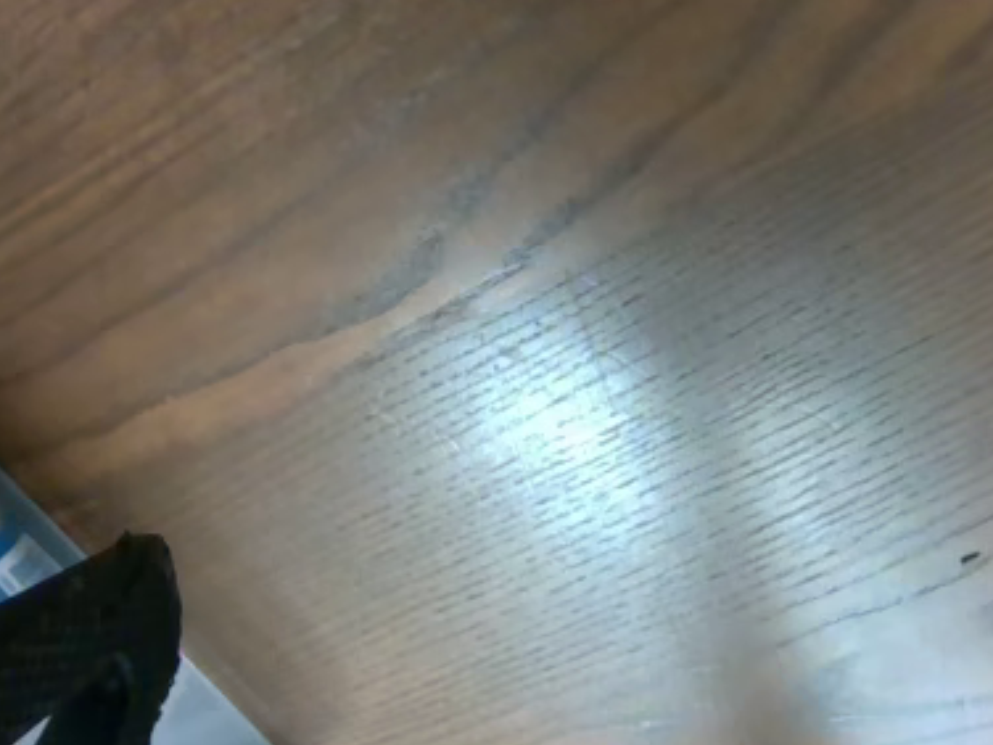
Question: does the gripper need to shift left to line up with the barcode
Answer: Yes

Question: After going 30 centimeters forward, am I still short of the barcode?
Answer: No

